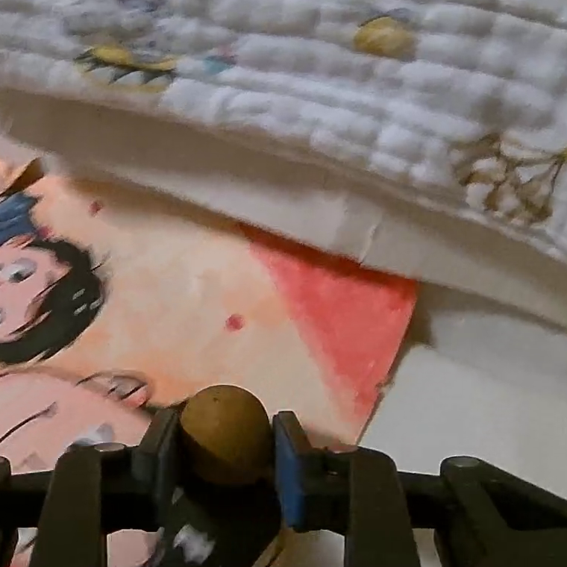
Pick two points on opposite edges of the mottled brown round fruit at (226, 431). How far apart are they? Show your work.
True size ~ 2.6 cm
Opposite edges: (219, 385), (236, 484)
Size in pixels = sqrt((236 - 219)**2 + (484 - 385)**2) = 100 px
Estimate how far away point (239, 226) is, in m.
0.231
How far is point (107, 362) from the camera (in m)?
0.200
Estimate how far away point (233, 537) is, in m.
0.146
